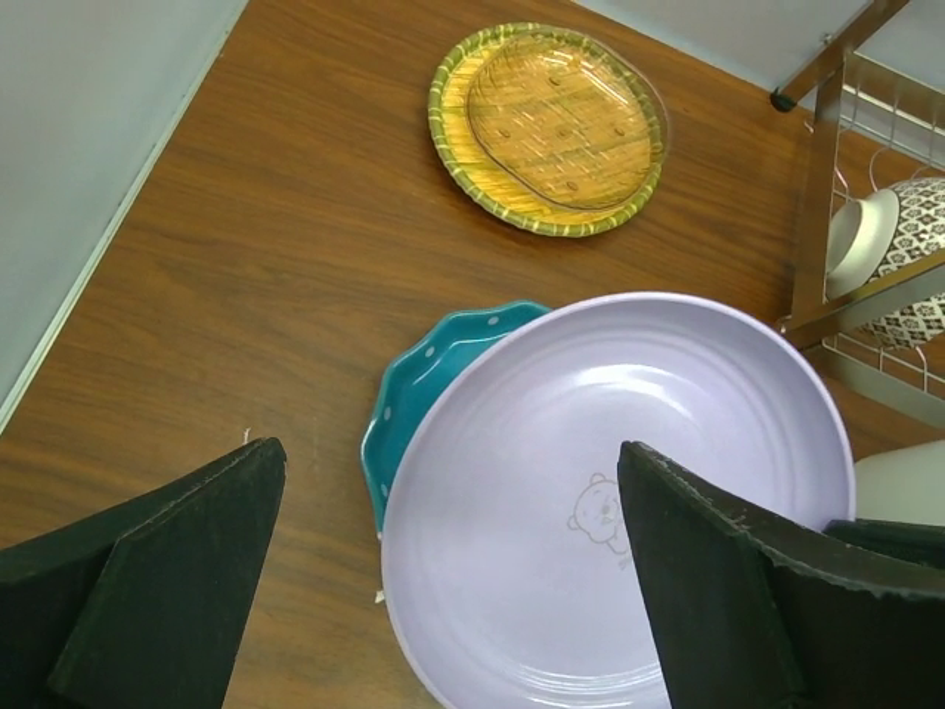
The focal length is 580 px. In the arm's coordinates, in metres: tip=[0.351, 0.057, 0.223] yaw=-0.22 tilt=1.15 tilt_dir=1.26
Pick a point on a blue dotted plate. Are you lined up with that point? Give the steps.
Blue dotted plate: pixel (421, 372)
Where the gripper would land if lowered vertically: (421, 478)
Error right in the image ≈ 0.012 m
Error up in the image ≈ 0.076 m
Image right, in the arm's axes = (cos(yaw), sin(yaw)) = (cos(-0.22), sin(-0.22)) = (0.976, -0.218)
Image up, in the arm's axes = (-sin(yaw), cos(yaw)) = (0.218, 0.976)
Move = error right × image right + error up × image up = 0.012 × (0.976, -0.218) + 0.076 × (0.218, 0.976) = (0.028, 0.072) m
Goal = tip + move = (0.351, 0.057) + (0.028, 0.072) = (0.379, 0.129) m
Length of the move = √(0.028² + 0.072²) = 0.077 m
Lined up (within 0.02 m)? 0.077 ≥ 0.02, so no
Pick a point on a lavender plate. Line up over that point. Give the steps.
Lavender plate: pixel (517, 609)
Where the gripper would land if lowered vertically: (421, 478)
Error right in the image ≈ 0.045 m
Error up in the image ≈ -0.049 m
Image right, in the arm's axes = (cos(yaw), sin(yaw)) = (cos(-0.22), sin(-0.22)) = (0.976, -0.218)
Image up, in the arm's axes = (-sin(yaw), cos(yaw)) = (0.218, 0.976)
Move = error right × image right + error up × image up = 0.045 × (0.976, -0.218) + (-0.049) × (0.218, 0.976) = (0.033, -0.058) m
Goal = tip + move = (0.351, 0.057) + (0.033, -0.058) = (0.384, -0.001) m
Length of the move = √(0.033² + (-0.058)²) = 0.067 m
Already lined up (within 0.02 m)? 0.067 ≥ 0.02, so no
